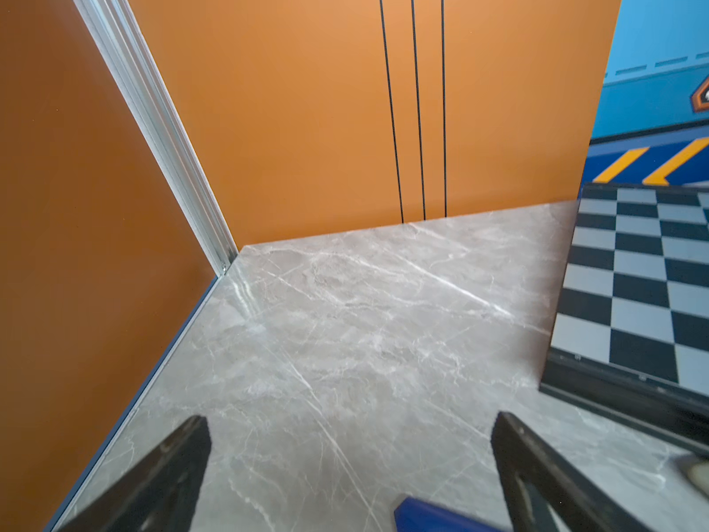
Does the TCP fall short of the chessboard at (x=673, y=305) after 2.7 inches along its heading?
Yes
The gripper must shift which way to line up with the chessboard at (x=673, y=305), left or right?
right
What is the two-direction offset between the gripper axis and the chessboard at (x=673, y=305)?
Right: 10.2 inches, then down: 2.0 inches
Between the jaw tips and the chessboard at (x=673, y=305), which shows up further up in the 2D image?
The chessboard at (x=673, y=305)
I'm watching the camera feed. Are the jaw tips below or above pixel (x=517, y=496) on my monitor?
Above
